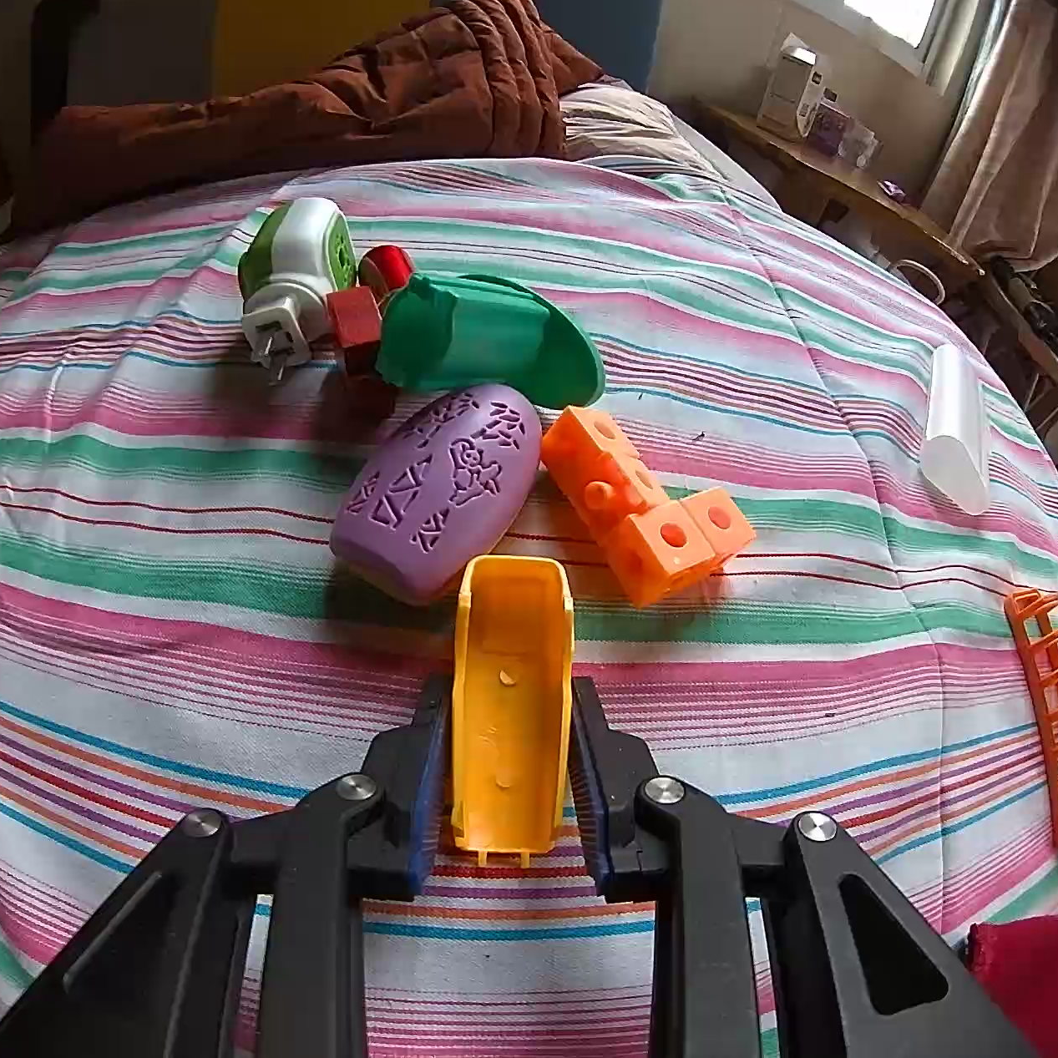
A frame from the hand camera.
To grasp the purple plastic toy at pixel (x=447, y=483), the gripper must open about 4.0 centimetres.
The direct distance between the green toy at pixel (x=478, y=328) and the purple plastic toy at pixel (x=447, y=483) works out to 4.9 centimetres.
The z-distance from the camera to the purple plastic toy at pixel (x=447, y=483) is 12.7 centimetres.
